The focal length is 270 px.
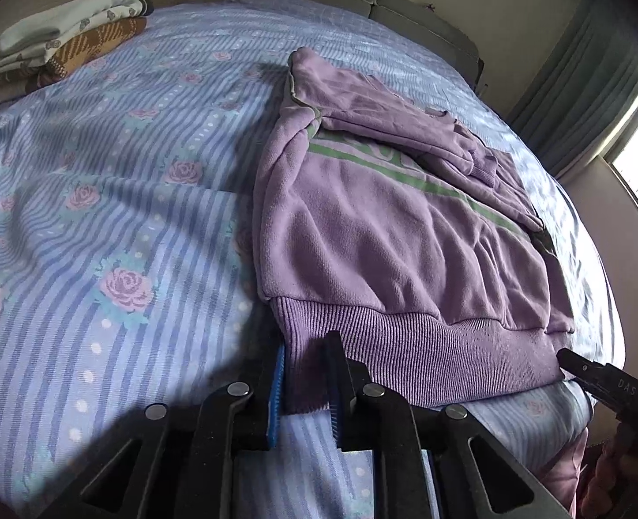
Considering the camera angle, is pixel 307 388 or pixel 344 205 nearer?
pixel 307 388

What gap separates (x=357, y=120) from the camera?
19.8 centimetres

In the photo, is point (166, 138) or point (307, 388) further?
point (166, 138)

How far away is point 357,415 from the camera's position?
0.069 metres

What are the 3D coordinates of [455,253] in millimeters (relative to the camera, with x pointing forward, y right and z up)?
(184, 102, 5)

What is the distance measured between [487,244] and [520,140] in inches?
53.85

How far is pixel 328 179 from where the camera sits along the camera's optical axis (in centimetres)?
17.7

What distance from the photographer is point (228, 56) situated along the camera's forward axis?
0.245 meters

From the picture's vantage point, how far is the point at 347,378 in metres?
0.084

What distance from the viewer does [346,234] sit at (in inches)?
6.03

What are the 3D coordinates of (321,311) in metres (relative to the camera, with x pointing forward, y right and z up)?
(0.117, 0.001, -0.023)

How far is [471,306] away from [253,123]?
202 millimetres

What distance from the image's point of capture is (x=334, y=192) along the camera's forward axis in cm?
17.1

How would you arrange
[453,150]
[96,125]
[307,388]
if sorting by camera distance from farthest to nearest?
[453,150]
[96,125]
[307,388]

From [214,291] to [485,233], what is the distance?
0.236 metres

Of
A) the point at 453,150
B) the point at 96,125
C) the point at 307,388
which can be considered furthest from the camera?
the point at 453,150

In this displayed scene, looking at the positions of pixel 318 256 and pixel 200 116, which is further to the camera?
pixel 200 116

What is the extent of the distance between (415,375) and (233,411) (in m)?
0.097

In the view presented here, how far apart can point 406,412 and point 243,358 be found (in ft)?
0.216

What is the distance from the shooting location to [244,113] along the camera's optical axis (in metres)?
0.182

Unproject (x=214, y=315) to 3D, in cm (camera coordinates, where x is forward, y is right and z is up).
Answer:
(10.2, -4.2, -2.2)

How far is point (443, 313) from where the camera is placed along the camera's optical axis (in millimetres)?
160

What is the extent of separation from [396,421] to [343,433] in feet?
0.049
